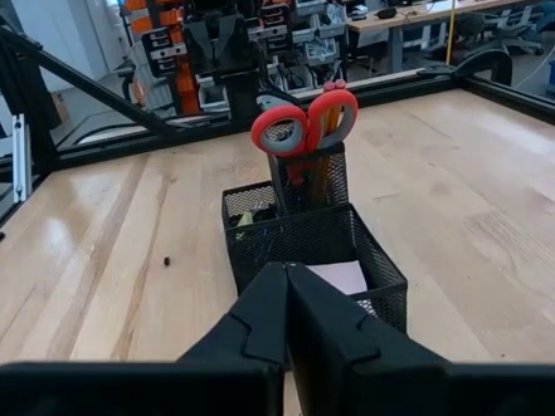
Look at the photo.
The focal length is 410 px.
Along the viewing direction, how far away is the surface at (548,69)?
around 305.0 centimeters
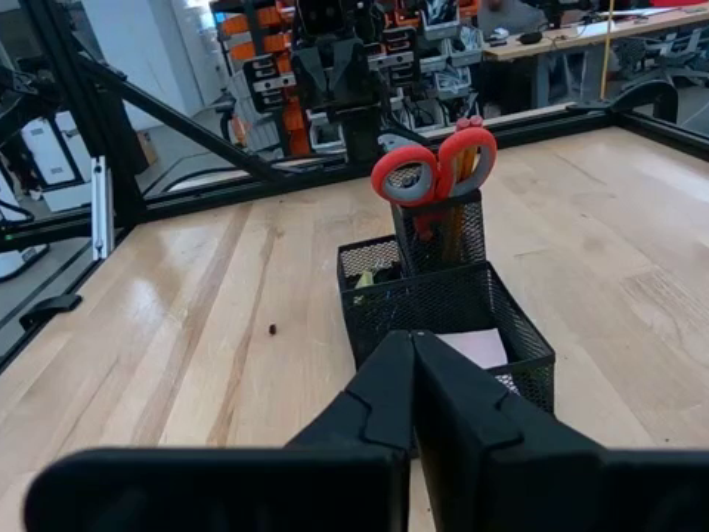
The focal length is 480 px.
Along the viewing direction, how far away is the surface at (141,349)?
around 40.4 centimeters
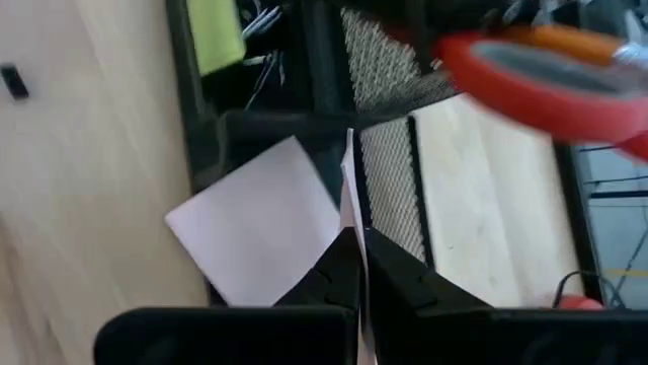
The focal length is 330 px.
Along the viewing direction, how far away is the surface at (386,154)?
around 22.8 centimeters
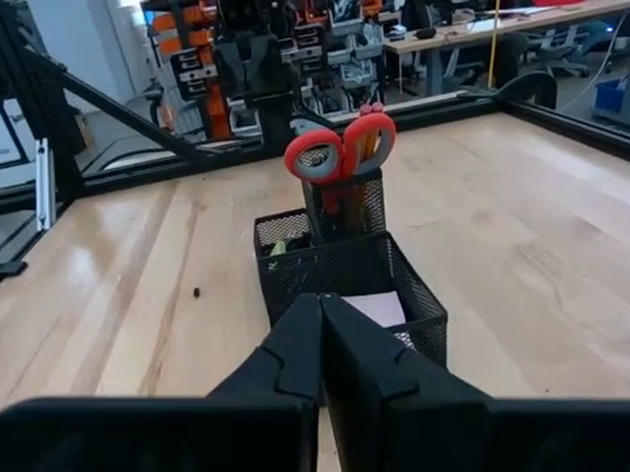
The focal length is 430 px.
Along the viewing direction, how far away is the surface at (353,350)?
around 7.3 centimeters
